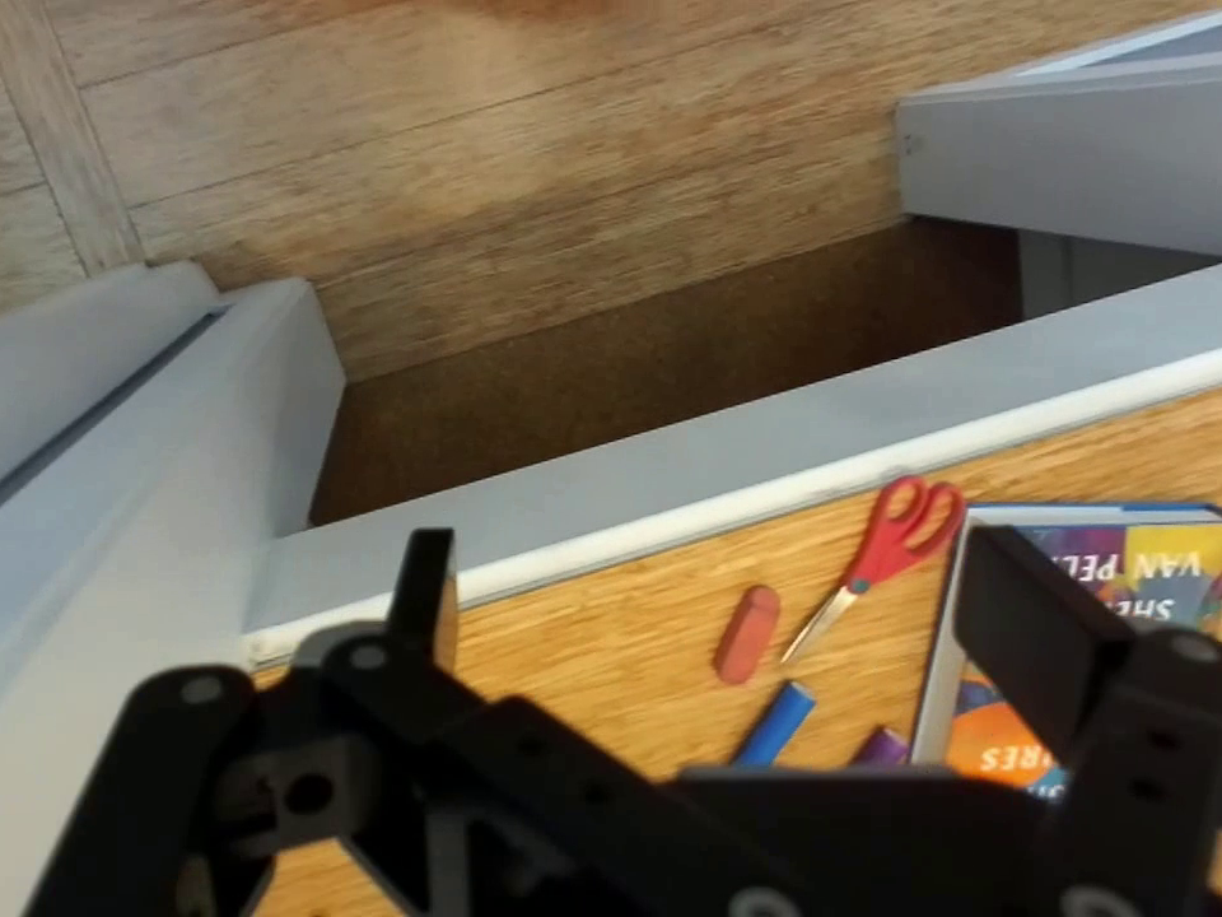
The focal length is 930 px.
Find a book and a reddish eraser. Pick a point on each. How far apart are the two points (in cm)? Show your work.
Book: at (1166, 566), depth ~ 51.7 cm
Reddish eraser: at (746, 634), depth ~ 52.4 cm
Difference across the image ~ 23.4 cm
Depth difference = 52.4 - 51.7 = 0.7 cm
Total distance = sqrt(difference across the image**2 + depth difference**2) = sqrt(23.4**2 + 0.7**2) = 23.4 cm
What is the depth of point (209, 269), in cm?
115.2
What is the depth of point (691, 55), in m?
1.14
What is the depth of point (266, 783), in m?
0.11
